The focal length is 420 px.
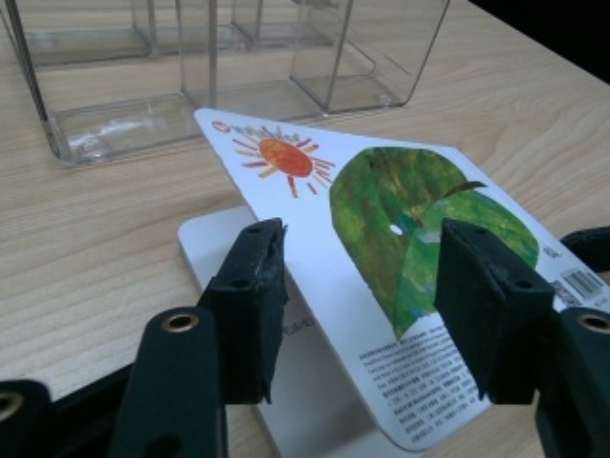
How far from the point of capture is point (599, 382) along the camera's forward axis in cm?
5.2

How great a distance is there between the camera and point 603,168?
313mm

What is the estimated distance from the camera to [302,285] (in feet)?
0.377

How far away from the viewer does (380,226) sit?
16.2 cm

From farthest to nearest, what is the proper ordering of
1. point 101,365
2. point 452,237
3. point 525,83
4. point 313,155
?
1. point 525,83
2. point 313,155
3. point 101,365
4. point 452,237

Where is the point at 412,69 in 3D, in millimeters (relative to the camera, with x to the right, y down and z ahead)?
(79, -116, 298)

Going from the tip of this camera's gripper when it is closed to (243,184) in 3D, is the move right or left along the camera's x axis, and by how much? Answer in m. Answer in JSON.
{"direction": "left", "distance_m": 0.037}

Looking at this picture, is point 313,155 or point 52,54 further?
point 52,54

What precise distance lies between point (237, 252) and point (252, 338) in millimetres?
19

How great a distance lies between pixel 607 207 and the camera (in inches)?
10.91

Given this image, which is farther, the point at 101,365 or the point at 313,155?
the point at 313,155

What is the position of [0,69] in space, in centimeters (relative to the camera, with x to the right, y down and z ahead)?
(-18.4, -9.6, 25.7)

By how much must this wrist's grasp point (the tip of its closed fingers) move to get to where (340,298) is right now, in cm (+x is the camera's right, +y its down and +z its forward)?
(-0.4, 1.2, 0.4)

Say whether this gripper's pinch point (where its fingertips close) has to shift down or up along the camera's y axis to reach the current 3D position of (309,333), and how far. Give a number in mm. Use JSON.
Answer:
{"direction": "down", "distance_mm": 36}

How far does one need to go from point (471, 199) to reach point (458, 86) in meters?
0.200

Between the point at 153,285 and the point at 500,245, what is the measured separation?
13.9 centimetres

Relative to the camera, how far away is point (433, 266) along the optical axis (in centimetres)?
15.2

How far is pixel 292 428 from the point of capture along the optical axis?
14.7 centimetres

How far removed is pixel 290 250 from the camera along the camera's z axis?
128 millimetres

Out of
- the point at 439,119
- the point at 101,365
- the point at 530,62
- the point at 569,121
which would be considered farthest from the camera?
the point at 530,62

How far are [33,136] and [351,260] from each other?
0.620 ft

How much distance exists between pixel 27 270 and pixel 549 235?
24.3 cm

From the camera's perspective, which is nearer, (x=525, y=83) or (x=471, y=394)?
(x=471, y=394)

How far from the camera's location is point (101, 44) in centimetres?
29.3

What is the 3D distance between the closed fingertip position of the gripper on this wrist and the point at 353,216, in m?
0.051

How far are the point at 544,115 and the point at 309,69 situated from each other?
22.4 centimetres

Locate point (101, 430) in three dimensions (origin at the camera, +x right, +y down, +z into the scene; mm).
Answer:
(-30, 30, 62)
